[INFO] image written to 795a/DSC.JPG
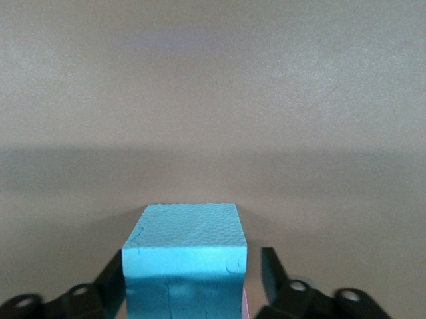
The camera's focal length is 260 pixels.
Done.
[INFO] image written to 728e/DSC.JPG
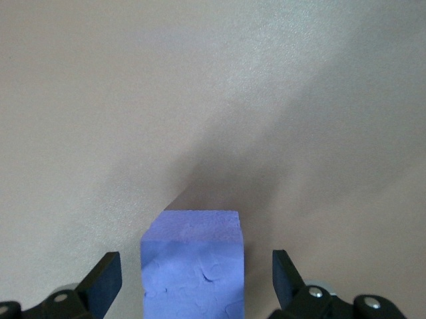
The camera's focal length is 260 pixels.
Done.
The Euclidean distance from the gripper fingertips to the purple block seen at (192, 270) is 1.4 cm.
